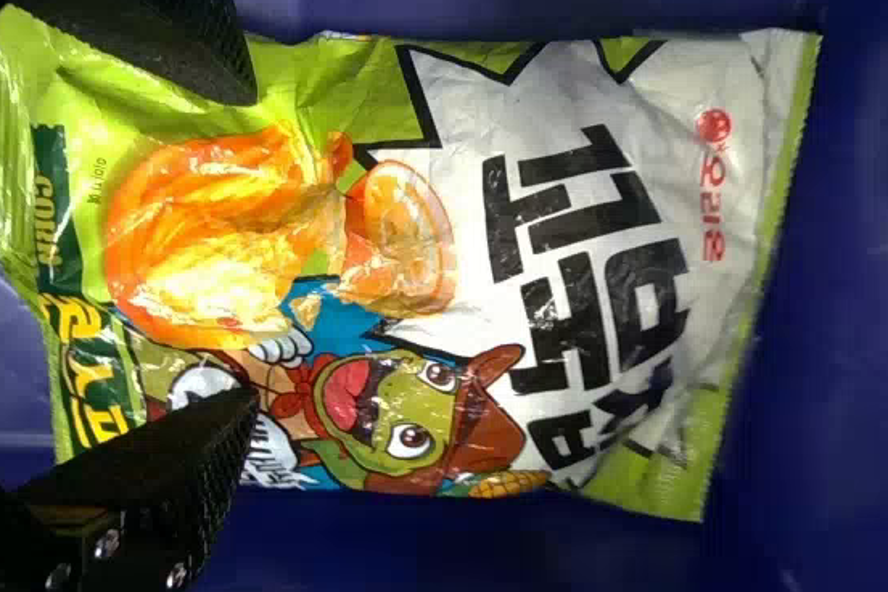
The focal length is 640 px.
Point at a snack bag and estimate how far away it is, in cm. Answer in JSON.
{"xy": [478, 263], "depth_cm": 17.8}
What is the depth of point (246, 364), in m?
0.18
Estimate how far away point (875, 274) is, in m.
0.18
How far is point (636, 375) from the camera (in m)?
0.19
